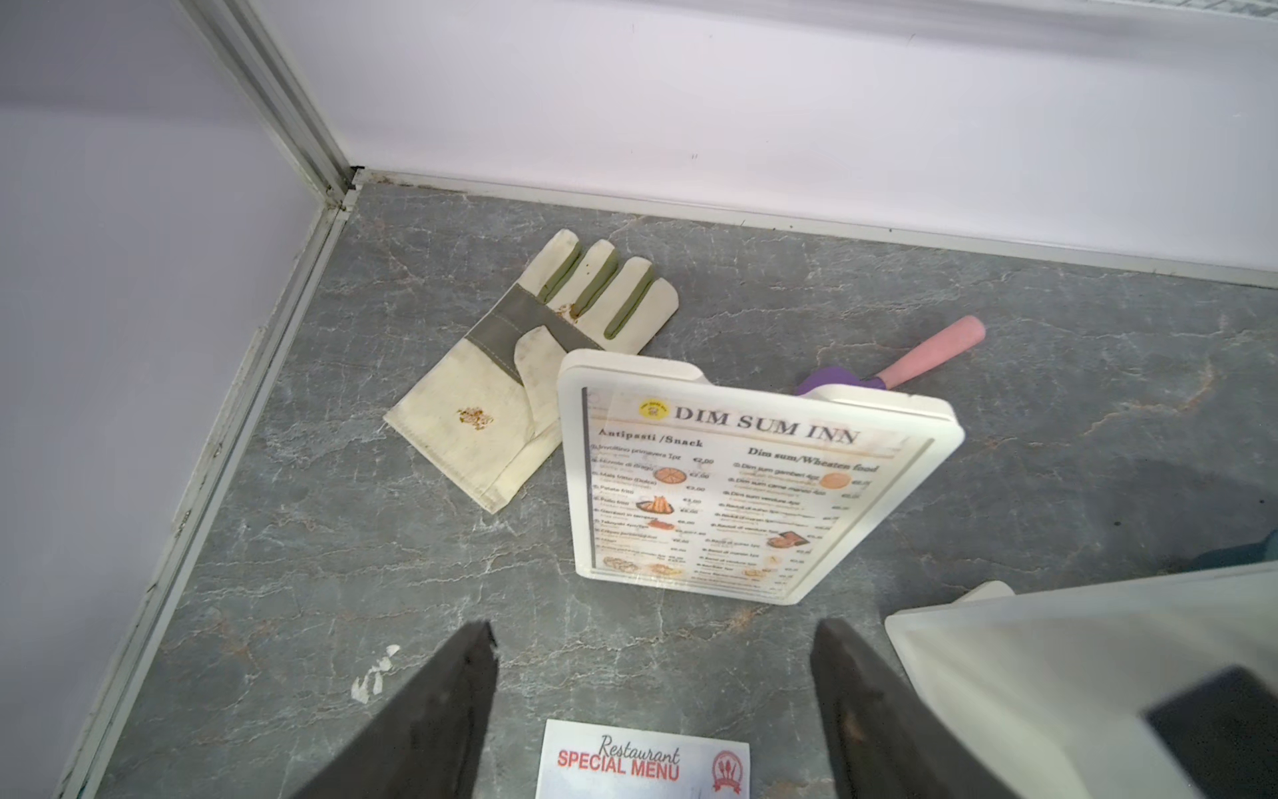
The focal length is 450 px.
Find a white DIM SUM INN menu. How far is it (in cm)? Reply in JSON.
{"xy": [729, 489], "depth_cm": 23.3}
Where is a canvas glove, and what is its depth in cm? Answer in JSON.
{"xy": [476, 414], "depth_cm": 38.8}
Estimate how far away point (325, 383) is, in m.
0.399
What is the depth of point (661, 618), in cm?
34.0
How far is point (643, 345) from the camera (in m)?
0.424
